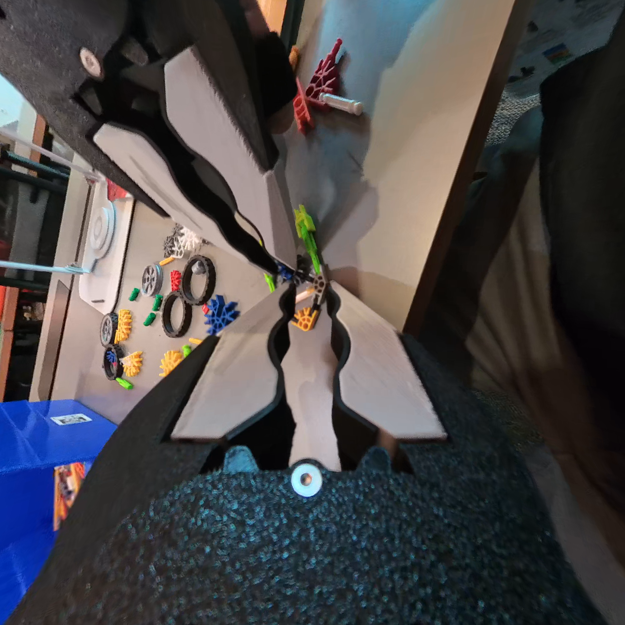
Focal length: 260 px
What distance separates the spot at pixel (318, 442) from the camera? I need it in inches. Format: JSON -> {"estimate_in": 6}
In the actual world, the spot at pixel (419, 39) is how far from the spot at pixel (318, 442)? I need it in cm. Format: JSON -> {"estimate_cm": 22}
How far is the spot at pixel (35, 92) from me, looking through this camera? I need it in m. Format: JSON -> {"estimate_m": 0.10}
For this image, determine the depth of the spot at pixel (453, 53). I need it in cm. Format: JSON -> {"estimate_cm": 12}
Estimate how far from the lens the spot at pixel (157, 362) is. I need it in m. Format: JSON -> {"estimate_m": 0.27}
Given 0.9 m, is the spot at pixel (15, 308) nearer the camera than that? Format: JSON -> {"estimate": false}
